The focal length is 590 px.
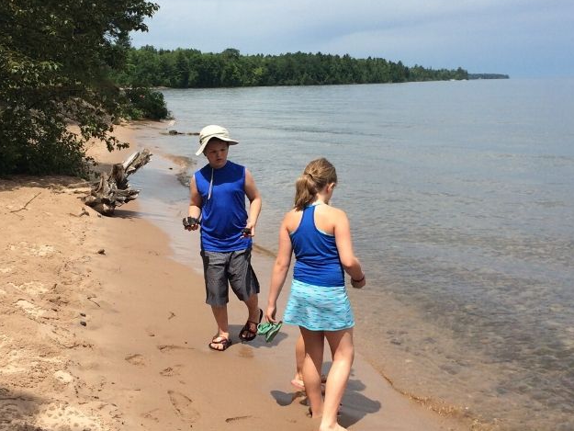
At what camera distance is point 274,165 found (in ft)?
73.1

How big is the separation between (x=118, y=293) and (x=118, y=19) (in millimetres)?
11926

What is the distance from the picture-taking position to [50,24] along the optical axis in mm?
10966

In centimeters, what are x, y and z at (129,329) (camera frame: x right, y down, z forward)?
(-146, 106, 550)

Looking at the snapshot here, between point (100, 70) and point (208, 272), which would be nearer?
point (208, 272)

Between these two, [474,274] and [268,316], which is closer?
[268,316]

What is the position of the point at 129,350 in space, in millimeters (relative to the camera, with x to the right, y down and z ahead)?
(-1332, 1146, 5025)

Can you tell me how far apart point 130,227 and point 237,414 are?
635 cm

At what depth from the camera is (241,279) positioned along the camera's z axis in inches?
209

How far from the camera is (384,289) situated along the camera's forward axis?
8238 mm

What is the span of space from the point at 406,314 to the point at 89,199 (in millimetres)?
6004

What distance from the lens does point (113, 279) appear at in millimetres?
6820

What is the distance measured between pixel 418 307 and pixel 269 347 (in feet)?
8.51

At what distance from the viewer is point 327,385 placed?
4072 mm

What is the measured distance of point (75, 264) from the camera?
22.8 feet

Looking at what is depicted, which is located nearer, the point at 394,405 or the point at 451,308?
the point at 394,405

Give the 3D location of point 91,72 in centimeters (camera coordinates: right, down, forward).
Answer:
(-413, -302, 1258)

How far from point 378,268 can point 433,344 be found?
2884mm

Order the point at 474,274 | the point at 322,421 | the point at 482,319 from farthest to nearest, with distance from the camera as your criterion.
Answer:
1. the point at 474,274
2. the point at 482,319
3. the point at 322,421

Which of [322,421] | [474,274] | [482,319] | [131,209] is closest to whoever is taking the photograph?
[322,421]

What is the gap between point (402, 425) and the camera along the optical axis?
15.0ft

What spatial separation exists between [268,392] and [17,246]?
12.6 ft

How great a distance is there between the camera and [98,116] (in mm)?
13774
